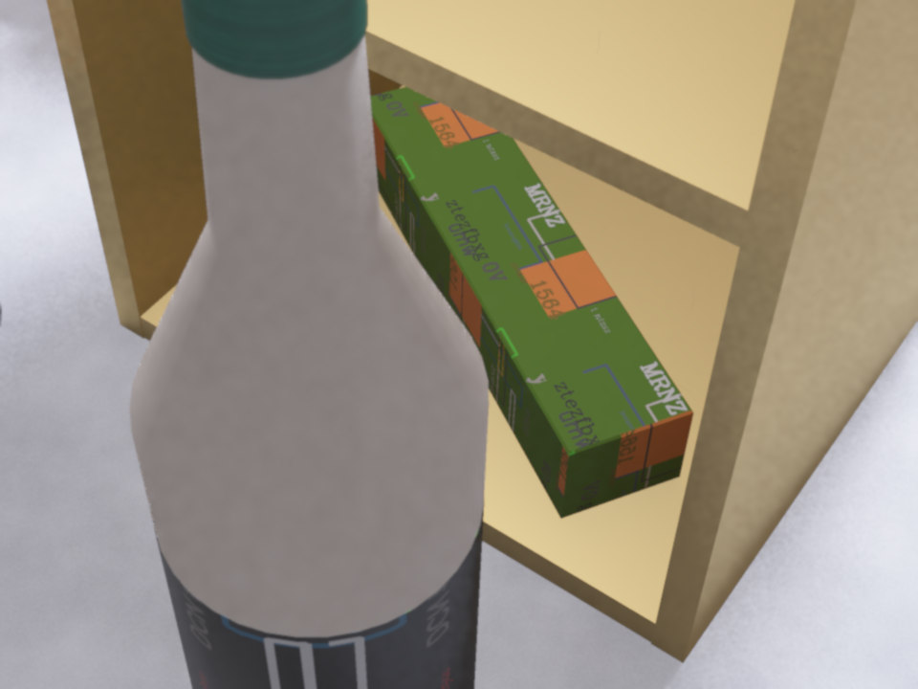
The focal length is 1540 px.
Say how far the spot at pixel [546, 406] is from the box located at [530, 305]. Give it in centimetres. Estimated: 4.4 centimeters.
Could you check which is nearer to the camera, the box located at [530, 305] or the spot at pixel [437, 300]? Pretty sure it's the spot at pixel [437, 300].
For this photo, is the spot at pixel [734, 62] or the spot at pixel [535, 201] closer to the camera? The spot at pixel [734, 62] is closer.
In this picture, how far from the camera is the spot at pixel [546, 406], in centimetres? Approximately 50.0 centimeters.
